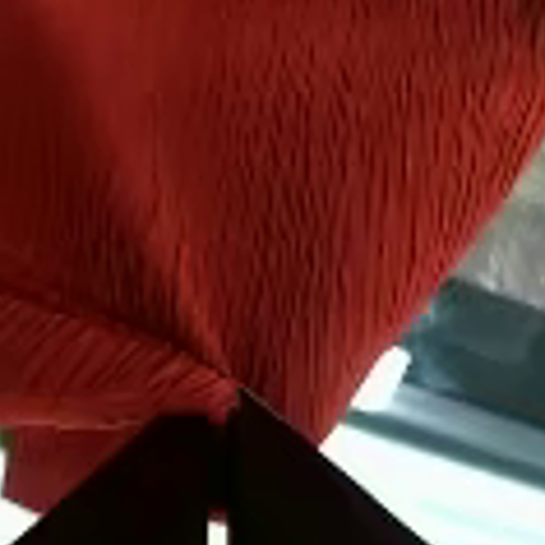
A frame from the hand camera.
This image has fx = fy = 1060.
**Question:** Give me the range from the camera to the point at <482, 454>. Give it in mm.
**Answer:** 400

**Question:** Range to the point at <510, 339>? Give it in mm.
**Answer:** 373

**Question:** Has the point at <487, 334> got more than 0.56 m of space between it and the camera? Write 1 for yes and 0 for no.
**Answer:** 0

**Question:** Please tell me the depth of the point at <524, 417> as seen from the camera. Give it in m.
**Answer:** 0.39

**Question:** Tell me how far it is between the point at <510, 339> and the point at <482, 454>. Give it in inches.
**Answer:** 2

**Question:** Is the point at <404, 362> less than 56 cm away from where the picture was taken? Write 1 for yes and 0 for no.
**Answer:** 1

